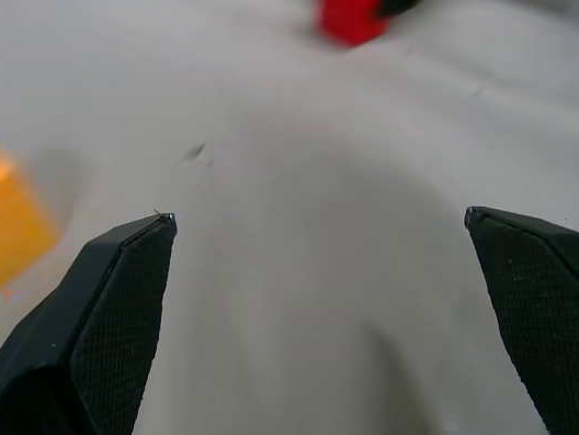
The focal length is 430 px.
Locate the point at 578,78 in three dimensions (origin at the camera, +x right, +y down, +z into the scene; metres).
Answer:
(0.160, -0.077, 0.237)

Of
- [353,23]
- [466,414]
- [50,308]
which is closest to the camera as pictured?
[50,308]

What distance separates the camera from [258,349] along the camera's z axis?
133 mm

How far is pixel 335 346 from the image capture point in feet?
0.445

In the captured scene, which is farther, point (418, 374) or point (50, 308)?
point (418, 374)

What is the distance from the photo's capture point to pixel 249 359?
130 millimetres

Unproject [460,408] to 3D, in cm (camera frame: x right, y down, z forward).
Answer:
(4.8, 5.4, 12.3)

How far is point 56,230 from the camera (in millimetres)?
169

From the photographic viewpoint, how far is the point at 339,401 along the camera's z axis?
0.124 meters

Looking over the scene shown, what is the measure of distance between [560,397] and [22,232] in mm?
157

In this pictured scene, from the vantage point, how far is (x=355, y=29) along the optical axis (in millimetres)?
246

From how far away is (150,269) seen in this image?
3.31 inches

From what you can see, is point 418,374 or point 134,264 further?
point 418,374

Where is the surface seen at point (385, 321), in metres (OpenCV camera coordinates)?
(0.031, 0.033, 0.141)

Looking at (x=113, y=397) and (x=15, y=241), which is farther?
(x=15, y=241)

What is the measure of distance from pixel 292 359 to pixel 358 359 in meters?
0.020

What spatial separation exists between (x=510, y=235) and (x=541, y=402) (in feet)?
0.098

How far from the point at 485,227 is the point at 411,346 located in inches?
2.18

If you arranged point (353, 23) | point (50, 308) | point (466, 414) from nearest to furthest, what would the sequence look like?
point (50, 308), point (466, 414), point (353, 23)

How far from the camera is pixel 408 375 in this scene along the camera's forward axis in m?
0.130

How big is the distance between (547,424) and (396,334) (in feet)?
0.214

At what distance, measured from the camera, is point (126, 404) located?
70 mm

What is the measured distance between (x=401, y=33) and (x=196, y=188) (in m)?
0.172
